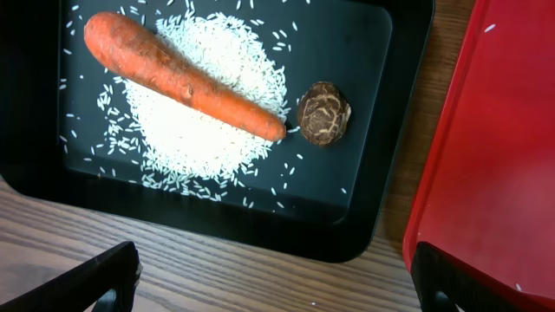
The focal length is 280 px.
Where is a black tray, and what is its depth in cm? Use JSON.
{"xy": [357, 42], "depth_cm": 19.7}
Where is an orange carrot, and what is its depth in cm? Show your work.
Pixel: (124, 46)
Endpoints: (88, 23), (257, 136)
Size in the image = √((257 - 88)² + (136 - 23)²) = 203 px
Real size ≈ 12.8 cm
Distance from the camera = focal length · real size / size in the image = 280 · 12.8 / 203 = 17.7 cm
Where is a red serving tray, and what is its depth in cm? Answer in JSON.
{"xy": [482, 216], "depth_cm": 21.3}
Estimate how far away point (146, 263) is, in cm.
25.0
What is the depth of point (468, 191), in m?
0.210
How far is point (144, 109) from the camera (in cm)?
22.0
